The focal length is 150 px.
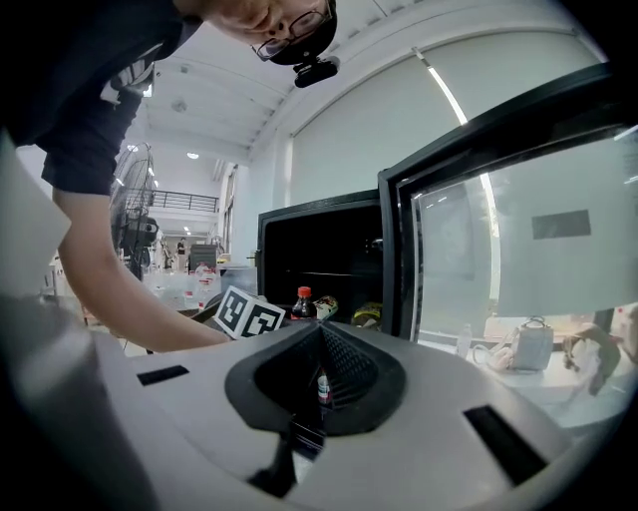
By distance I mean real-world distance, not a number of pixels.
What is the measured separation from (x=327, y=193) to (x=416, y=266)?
132.4 cm

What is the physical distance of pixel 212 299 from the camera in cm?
122.1

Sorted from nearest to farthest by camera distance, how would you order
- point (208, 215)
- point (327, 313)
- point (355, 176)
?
1. point (327, 313)
2. point (355, 176)
3. point (208, 215)

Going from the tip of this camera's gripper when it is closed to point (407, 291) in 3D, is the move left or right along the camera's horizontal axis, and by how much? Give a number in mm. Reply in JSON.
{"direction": "right", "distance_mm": 128}

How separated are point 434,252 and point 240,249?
3255 millimetres

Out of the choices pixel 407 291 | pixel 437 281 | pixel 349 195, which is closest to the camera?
pixel 437 281

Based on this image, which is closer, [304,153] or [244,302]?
[244,302]

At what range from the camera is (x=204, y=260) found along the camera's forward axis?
2461 mm

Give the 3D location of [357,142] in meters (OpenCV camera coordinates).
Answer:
(0.309, -0.934, 1.112)

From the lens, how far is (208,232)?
6.609m

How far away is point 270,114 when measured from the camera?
1809 millimetres

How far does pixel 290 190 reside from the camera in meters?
1.889

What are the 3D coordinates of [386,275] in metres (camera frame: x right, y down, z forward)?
(0.094, 0.037, 0.206)

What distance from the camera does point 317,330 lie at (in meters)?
0.102

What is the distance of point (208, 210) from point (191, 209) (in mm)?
886

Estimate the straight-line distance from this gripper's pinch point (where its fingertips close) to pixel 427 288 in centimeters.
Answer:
16.5

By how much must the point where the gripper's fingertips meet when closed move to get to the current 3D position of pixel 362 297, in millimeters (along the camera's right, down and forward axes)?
(171, 138, 470)

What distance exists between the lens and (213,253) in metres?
2.632

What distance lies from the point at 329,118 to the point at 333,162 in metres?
0.638

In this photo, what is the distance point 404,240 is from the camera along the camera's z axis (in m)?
0.194

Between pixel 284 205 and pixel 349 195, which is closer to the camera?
pixel 349 195

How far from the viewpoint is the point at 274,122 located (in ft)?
5.873

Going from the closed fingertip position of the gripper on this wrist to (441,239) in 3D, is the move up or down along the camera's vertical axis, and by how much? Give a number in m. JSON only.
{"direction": "up", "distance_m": 0.068}

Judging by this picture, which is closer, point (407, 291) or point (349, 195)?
point (407, 291)

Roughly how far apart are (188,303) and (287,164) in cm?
240.7

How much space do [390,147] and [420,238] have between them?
3.579 feet

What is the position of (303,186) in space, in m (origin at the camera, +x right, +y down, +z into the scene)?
(-0.211, -0.753, 1.668)
